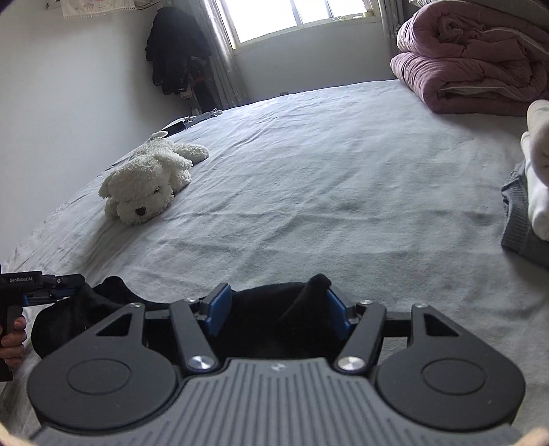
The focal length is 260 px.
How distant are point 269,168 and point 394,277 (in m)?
0.308

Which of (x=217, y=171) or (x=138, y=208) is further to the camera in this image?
(x=217, y=171)

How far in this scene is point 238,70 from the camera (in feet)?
6.971

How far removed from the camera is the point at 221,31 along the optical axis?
1.855m

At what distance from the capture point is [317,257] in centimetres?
23.4

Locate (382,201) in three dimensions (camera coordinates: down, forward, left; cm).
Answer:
(-3.0, 27.3, -12.1)

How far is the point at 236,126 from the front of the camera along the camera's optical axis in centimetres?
83.2

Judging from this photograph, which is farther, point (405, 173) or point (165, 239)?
point (165, 239)

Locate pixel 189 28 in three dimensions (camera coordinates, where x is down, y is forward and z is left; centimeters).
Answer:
(-184.5, 172.6, 80.8)

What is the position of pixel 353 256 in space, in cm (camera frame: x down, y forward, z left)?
(2.6, 22.1, -7.0)

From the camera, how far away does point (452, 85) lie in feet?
1.417

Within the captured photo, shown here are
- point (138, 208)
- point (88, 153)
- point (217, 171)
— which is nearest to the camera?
point (138, 208)

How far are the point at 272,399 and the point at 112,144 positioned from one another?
87.89 inches

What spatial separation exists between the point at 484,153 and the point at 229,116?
1.103 meters

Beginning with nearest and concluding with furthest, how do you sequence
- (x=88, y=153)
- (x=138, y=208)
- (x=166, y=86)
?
(x=138, y=208), (x=88, y=153), (x=166, y=86)

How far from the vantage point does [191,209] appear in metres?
0.399

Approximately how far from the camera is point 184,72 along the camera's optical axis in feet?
6.173

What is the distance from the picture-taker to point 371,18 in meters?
1.453

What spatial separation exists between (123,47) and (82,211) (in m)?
1.952

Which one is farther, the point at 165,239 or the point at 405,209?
the point at 165,239

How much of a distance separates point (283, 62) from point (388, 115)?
192.0 cm

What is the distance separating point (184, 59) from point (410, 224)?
2385 mm

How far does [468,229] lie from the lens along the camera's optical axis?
194 millimetres
